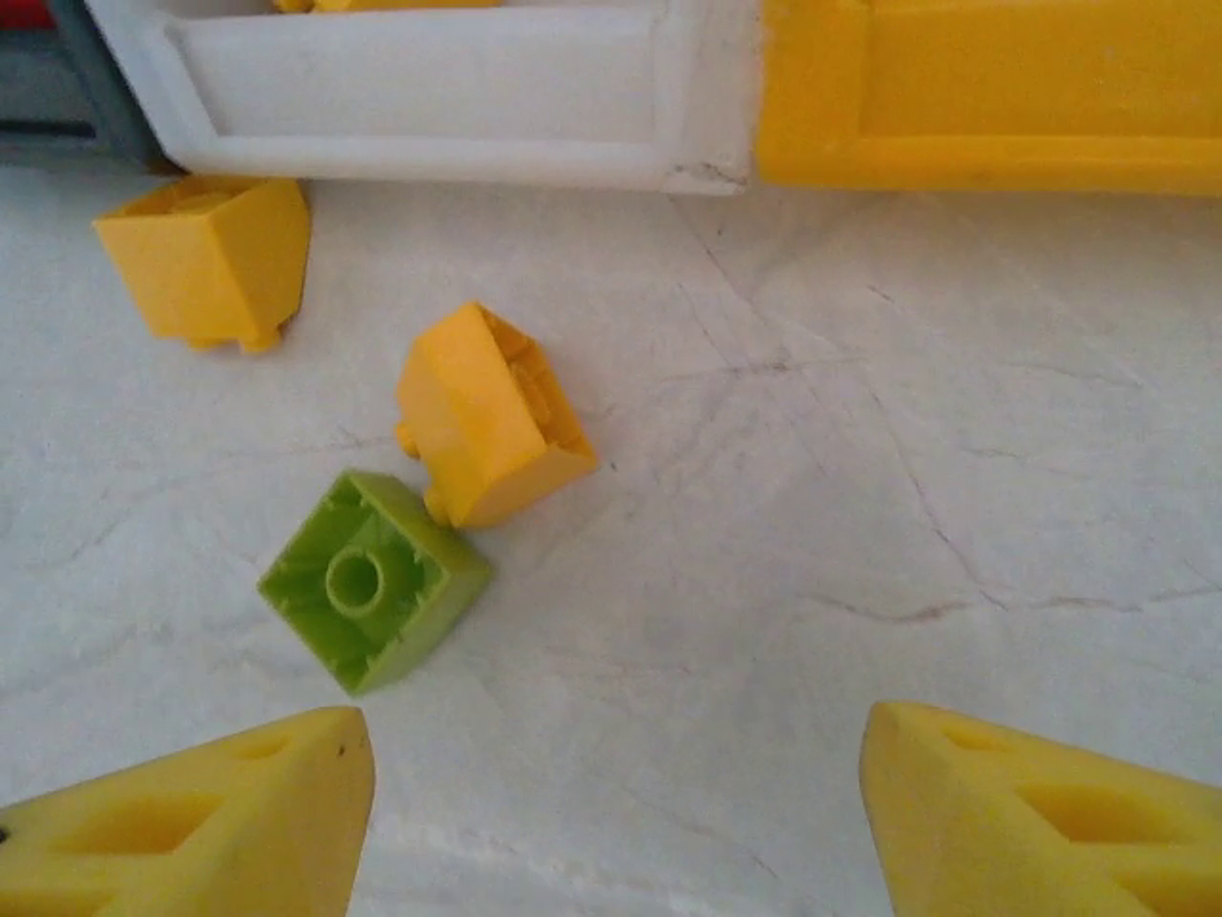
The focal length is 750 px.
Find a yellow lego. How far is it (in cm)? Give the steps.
Pixel: (489, 425)
Opposite edges: (433, 328), (524, 505)
Span in pixels = √((524 - 433)² + (505 - 328)²) = 199 px
Real span ≈ 3.8 cm
Distance = focal length · real span / span in pixels = 750 · 3.8 / 199 = 14.3 cm
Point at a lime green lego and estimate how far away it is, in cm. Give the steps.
Pixel: (371, 581)
Opposite edges: (306, 524), (437, 644)
Span in pixels = √((437 - 306)² + (644 - 524)²) = 178 px
Real span ≈ 3.6 cm
Distance = focal length · real span / span in pixels = 750 · 3.6 / 178 = 15.2 cm
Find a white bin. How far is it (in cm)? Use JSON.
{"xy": [613, 94], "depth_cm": 12.1}
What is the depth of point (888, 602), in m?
0.139
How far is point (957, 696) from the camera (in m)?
0.135
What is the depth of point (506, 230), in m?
0.168
